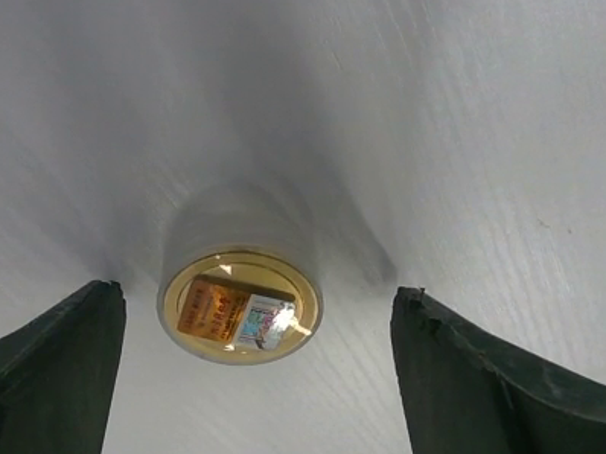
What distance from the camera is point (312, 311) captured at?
143 millimetres

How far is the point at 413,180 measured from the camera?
13.6cm

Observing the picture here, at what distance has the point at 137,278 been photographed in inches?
5.86

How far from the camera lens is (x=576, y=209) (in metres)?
0.143

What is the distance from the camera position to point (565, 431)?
0.218ft

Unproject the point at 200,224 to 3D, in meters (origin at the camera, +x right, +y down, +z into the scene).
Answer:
(-0.024, -0.001, 0.140)

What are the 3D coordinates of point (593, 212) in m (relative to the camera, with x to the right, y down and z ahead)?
(0.068, -0.003, 0.144)

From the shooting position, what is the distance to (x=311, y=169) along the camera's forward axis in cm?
13.2

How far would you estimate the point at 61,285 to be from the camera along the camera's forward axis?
14.9 centimetres

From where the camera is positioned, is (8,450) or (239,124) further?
(239,124)

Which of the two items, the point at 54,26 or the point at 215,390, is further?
the point at 215,390

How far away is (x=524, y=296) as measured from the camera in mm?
160

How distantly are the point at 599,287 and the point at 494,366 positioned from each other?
8.2 cm

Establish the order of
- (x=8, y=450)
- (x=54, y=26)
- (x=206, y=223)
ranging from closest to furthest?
(x=8, y=450) < (x=54, y=26) < (x=206, y=223)

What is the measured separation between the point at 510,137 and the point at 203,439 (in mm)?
133

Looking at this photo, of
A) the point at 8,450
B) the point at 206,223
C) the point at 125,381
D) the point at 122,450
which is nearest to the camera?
the point at 8,450

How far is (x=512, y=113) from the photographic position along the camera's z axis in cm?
12.7

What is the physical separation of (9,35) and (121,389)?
0.107 m

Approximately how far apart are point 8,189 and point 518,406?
11.2 cm

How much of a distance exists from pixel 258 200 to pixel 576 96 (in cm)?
7.0

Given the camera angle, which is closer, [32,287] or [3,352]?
[3,352]

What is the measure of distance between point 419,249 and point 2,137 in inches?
3.88

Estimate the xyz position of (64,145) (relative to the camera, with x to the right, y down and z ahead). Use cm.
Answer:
(-5.1, -1.7, 12.5)
